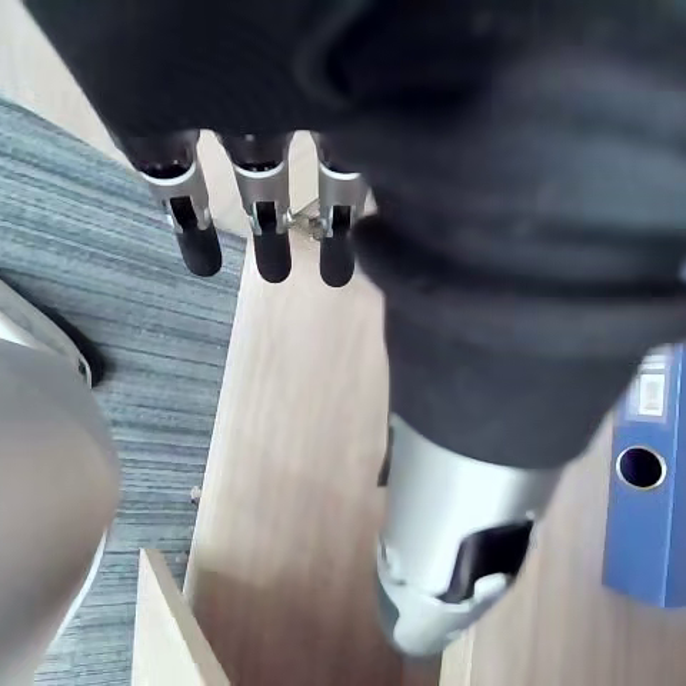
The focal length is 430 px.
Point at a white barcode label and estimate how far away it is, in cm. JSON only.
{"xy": [653, 385], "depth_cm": 26.5}
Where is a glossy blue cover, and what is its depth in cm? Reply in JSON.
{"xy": [685, 543], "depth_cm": 25.0}
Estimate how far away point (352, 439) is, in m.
0.637
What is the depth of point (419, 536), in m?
0.066
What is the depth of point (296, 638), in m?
0.587
